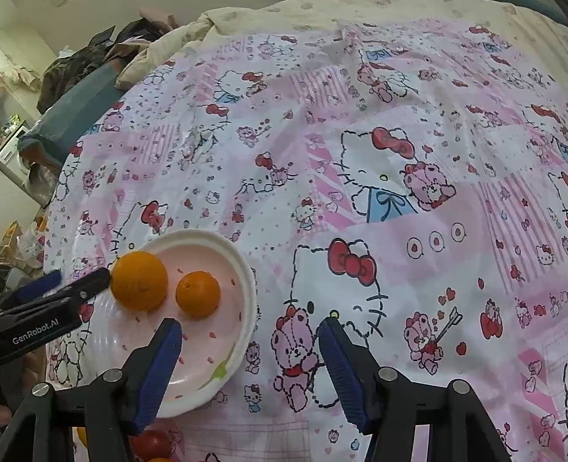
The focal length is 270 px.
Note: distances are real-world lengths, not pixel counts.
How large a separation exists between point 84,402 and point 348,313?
0.178 meters

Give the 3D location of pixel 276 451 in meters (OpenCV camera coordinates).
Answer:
(0.000, 0.160, 0.147)

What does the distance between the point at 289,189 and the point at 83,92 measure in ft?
1.969

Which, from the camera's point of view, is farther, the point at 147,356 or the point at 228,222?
the point at 228,222

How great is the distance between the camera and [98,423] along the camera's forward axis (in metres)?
0.043

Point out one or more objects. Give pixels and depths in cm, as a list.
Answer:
- big orange [138,281]: 22.8 cm
- pink printed cloth [412,183]: 24.2 cm
- plate [248,309]: 21.1 cm
- small orange [198,294]: 22.3 cm

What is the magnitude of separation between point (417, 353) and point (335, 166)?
0.664 ft

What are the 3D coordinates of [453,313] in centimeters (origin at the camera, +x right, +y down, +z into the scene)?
(13.3, 5.9, 16.9)

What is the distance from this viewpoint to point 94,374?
0.214 meters

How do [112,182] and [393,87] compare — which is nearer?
[393,87]

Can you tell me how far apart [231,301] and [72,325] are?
143 mm

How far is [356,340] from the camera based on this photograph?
17.9cm

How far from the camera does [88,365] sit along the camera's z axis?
0.220 meters

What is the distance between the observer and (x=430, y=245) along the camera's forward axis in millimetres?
205

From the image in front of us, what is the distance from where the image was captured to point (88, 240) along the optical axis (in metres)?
0.326

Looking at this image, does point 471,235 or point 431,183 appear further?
point 431,183

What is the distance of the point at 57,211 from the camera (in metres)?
0.361

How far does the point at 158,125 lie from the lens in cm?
45.1
